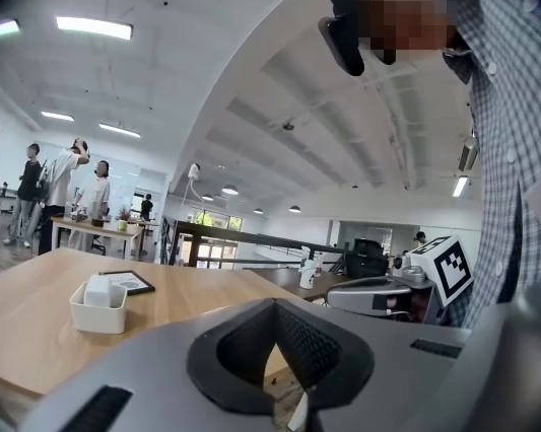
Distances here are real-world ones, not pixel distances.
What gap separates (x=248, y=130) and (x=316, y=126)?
1726 mm

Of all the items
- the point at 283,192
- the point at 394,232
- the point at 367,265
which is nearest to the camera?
the point at 367,265

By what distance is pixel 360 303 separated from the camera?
0.156 m

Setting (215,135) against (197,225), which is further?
(215,135)

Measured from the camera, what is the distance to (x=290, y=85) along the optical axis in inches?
86.80

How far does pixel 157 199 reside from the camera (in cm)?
461.4

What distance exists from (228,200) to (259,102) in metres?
3.898

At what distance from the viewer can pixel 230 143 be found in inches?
170.03

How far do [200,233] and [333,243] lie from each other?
17.465 ft

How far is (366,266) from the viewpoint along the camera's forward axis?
1.418 meters

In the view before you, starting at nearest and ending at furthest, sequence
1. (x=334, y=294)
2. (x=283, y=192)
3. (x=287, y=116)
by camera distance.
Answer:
(x=334, y=294) < (x=287, y=116) < (x=283, y=192)

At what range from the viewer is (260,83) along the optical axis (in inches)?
91.89

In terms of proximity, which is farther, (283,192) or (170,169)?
(283,192)

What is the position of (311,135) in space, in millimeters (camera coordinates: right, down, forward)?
(983, -2004, 3486)

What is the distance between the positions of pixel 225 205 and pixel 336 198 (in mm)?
4371

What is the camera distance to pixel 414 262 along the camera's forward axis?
15.7 centimetres

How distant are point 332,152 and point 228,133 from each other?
2.921 meters

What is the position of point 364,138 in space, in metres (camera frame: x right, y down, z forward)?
(2.142, -1.816, 2.983)

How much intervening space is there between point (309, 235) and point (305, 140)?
3.445 m

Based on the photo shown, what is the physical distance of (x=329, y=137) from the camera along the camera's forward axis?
336.0 centimetres

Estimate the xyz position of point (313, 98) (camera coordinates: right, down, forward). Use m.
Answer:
(0.766, -2.189, 2.412)

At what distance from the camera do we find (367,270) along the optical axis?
141.5 cm

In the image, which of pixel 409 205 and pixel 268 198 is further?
pixel 268 198
